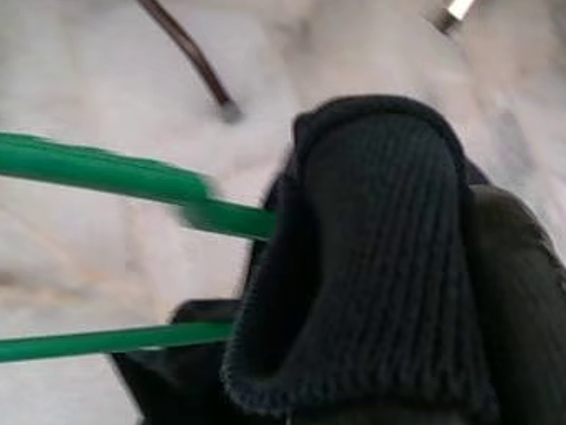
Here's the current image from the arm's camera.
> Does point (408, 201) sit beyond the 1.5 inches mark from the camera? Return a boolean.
True
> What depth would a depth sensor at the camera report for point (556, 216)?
About 37.0 inches.
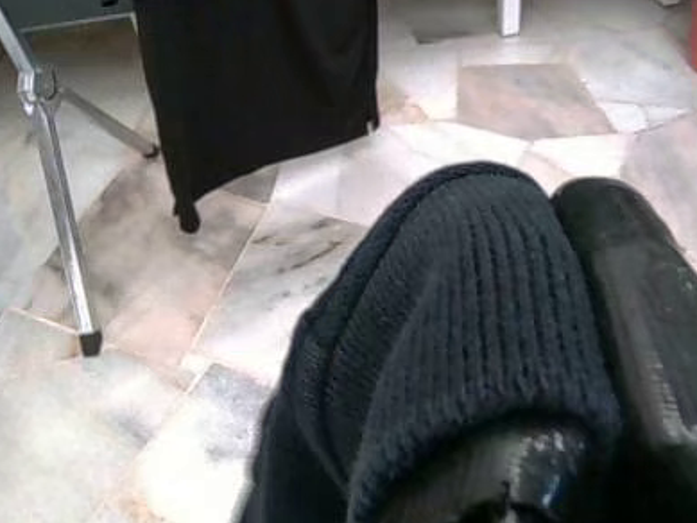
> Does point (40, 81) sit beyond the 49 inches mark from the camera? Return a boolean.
False
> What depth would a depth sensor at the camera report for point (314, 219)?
About 46.2 inches.
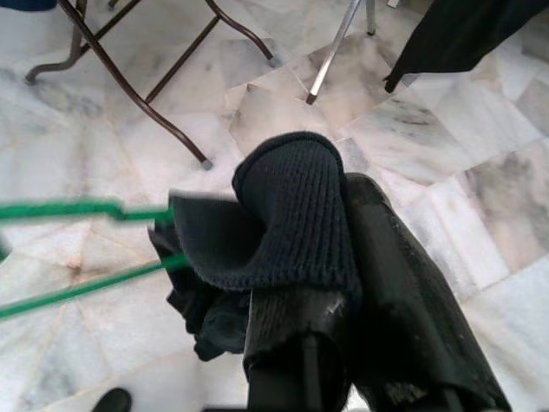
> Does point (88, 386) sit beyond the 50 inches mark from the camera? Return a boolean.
False
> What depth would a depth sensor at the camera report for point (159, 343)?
About 29.6 inches.
